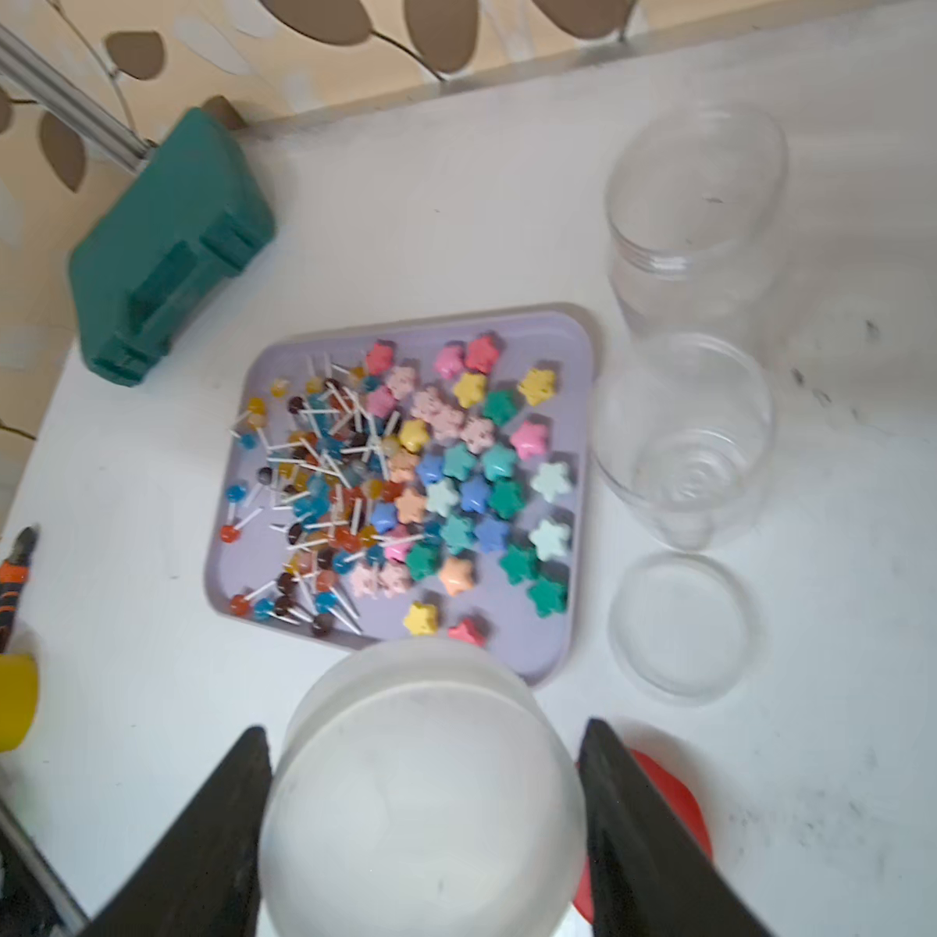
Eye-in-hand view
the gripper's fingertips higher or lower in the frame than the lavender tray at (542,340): lower
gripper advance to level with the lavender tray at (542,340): 0.285 meters
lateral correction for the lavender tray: right
